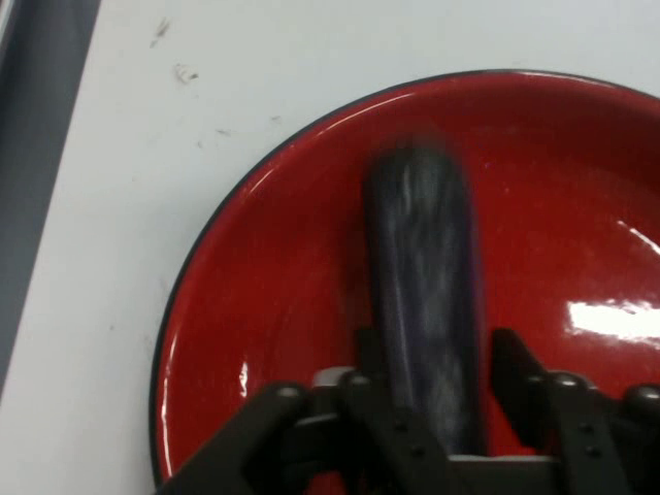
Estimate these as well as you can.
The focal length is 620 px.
[request] What is the distance between the camera and the point at (179, 196)?
[reply] 29.2 centimetres
[request] For this image, determine the depth of the point at (81, 386).
[reply] 25.9 centimetres
[request] is there a red plate here
[reply] Yes
